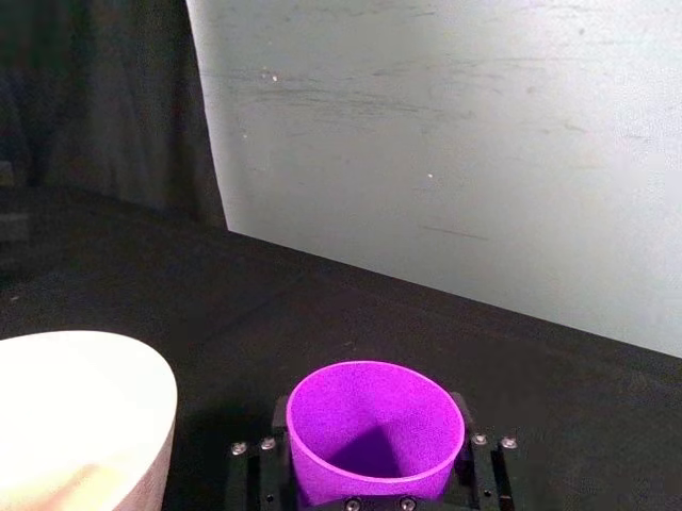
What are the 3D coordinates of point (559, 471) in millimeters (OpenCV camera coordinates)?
(125, 122, 236)

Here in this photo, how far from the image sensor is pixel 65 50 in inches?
28.34

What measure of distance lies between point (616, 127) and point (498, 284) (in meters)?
0.284

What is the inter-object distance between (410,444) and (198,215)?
787 millimetres

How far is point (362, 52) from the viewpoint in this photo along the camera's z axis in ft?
2.234

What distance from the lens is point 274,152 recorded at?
0.850 m

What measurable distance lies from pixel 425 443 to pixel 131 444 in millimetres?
152

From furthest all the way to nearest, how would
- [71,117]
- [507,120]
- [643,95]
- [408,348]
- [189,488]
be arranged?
1. [71,117]
2. [507,120]
3. [643,95]
4. [408,348]
5. [189,488]

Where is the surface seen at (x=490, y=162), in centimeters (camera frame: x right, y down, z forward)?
(22.8, -14.3, 63.4)

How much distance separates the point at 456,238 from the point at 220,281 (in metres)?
0.427

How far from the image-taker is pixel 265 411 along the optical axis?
27.3 cm

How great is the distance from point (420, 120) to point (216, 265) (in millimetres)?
407

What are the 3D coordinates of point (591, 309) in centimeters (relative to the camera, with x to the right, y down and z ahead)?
(38.1, 8.0, 63.1)

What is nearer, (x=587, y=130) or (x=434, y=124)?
(x=587, y=130)

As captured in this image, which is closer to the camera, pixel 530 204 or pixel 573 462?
pixel 573 462

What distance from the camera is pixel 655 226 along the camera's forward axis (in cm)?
55.2

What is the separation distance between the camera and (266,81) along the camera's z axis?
2.622ft

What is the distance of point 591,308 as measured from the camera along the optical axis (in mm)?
631

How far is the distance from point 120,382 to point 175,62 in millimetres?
740

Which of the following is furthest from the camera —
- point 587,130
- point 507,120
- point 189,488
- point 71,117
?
point 71,117

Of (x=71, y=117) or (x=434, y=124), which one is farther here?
(x=71, y=117)

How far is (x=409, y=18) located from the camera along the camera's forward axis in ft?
2.050

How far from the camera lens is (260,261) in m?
0.465
